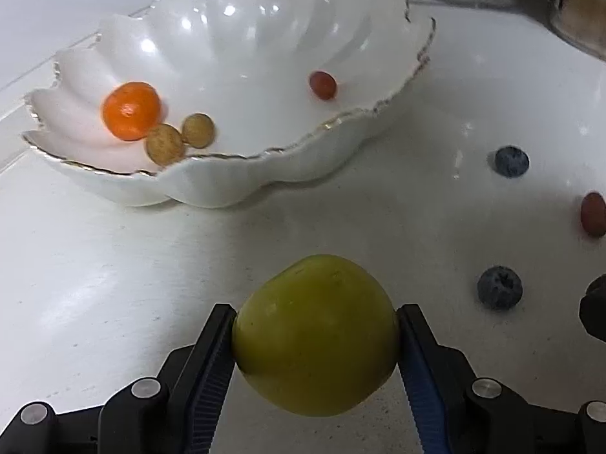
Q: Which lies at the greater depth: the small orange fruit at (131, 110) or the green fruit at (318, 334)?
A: Comparing how far the small orange fruit at (131, 110) and the green fruit at (318, 334) are from the camera, the farther is the small orange fruit.
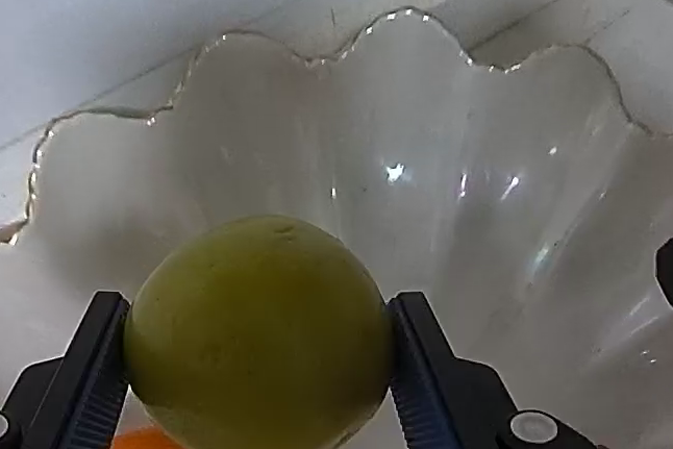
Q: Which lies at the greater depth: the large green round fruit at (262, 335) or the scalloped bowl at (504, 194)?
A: Comparing how far the large green round fruit at (262, 335) and the scalloped bowl at (504, 194) are from the camera, the farther is the scalloped bowl.
